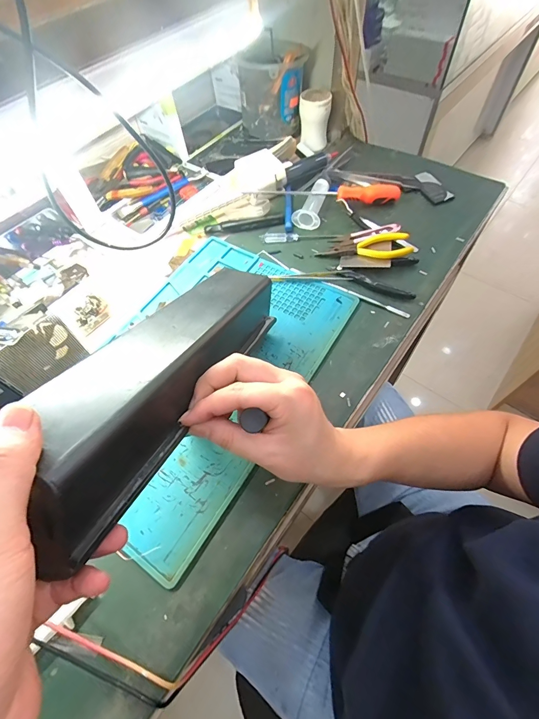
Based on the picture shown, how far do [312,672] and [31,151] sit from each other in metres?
0.78

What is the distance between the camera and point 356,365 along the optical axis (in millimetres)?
404

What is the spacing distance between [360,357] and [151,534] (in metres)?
0.29

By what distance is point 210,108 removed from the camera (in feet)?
2.44

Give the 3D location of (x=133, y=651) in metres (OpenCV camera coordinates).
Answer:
(-0.111, 0.239, 0.281)

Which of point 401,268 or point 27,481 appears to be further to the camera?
point 401,268

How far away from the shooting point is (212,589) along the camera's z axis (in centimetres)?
29.8

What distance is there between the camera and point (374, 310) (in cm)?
44.4

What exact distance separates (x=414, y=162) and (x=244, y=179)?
0.30 metres

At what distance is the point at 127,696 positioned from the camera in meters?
0.26

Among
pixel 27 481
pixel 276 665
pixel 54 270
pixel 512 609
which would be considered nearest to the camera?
pixel 27 481

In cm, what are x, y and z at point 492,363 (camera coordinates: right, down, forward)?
(83.1, 1.4, 127.9)

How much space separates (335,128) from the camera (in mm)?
647

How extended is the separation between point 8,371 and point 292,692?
527 millimetres

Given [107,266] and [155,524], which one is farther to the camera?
[107,266]

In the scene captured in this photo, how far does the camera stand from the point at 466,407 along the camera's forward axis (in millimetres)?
1217

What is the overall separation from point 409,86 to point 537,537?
4.385 ft

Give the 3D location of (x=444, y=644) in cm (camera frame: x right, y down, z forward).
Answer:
(12.3, 19.9, 24.0)

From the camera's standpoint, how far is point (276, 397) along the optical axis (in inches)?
9.45

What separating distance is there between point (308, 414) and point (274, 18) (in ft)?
2.24

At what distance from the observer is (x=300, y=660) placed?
460 millimetres

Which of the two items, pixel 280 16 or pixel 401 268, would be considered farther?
pixel 280 16

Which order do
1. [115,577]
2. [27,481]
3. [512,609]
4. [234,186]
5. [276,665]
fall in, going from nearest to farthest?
[27,481]
[512,609]
[115,577]
[276,665]
[234,186]
